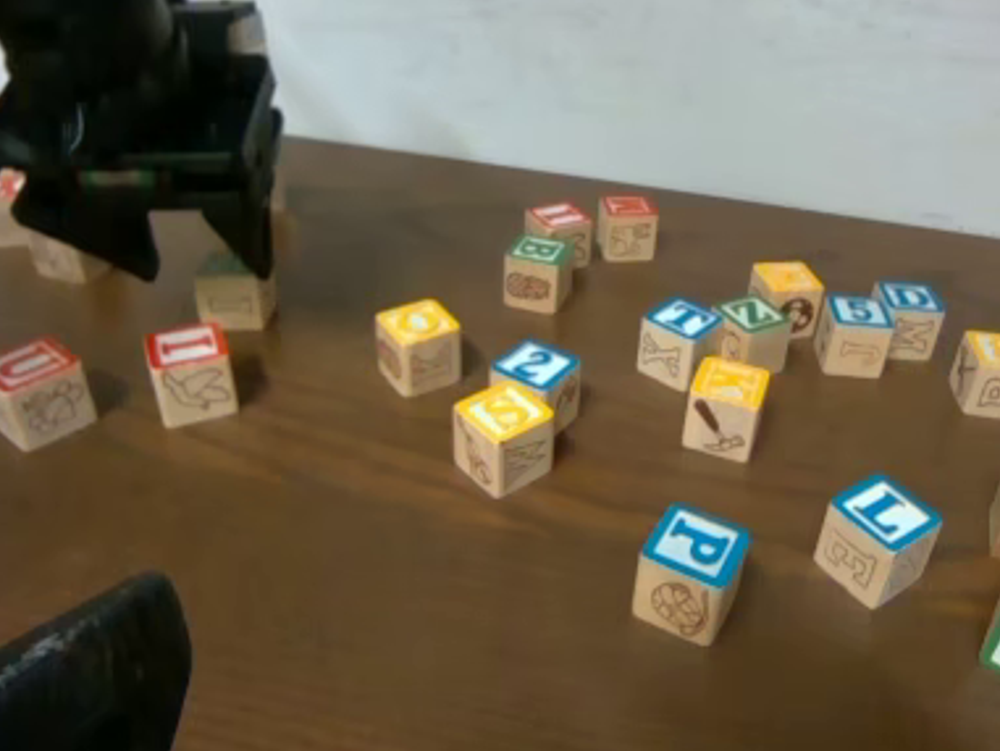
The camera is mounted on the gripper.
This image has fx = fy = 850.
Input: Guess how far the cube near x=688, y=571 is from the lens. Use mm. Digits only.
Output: 279
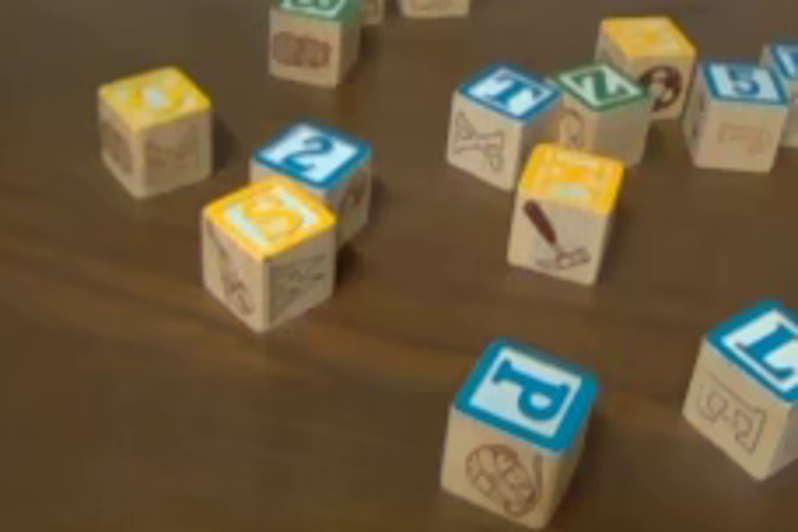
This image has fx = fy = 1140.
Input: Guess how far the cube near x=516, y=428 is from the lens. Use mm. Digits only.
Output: 279
